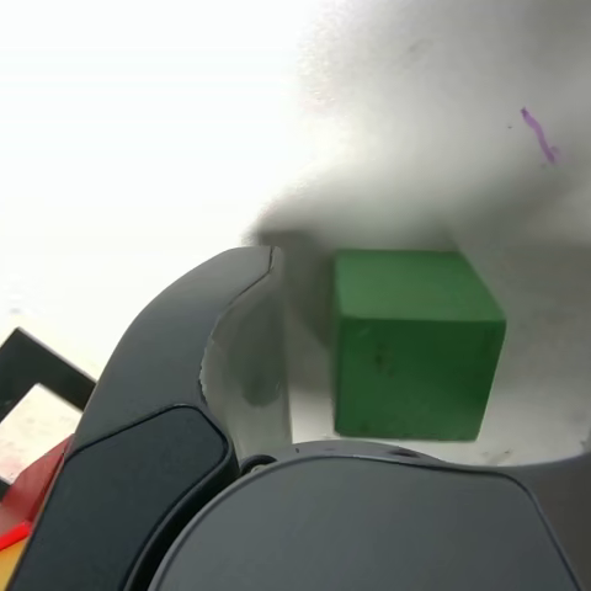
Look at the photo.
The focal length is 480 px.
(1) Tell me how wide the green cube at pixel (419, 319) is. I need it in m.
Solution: Roughly 0.040m.
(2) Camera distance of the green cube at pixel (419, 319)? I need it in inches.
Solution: Its depth is about 4.5in.
